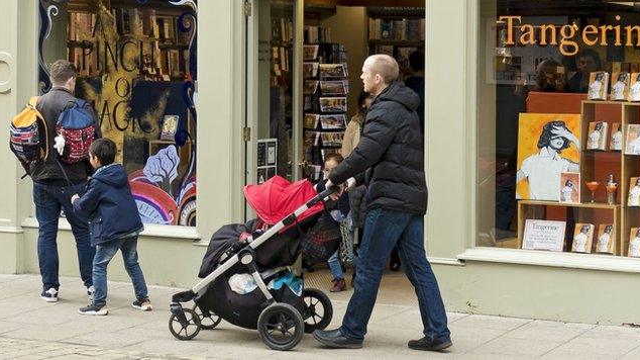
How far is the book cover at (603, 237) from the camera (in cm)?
1015.6
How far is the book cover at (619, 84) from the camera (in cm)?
1014.1
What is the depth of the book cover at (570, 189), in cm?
1031.2
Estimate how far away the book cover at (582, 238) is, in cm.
1021.9
